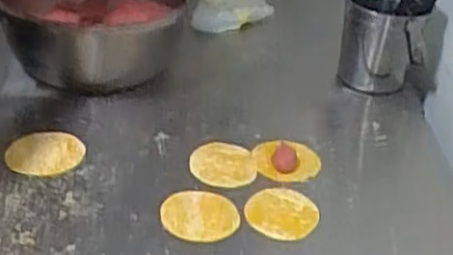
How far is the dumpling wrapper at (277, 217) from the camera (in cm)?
81.1
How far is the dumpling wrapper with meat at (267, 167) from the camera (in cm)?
90.0
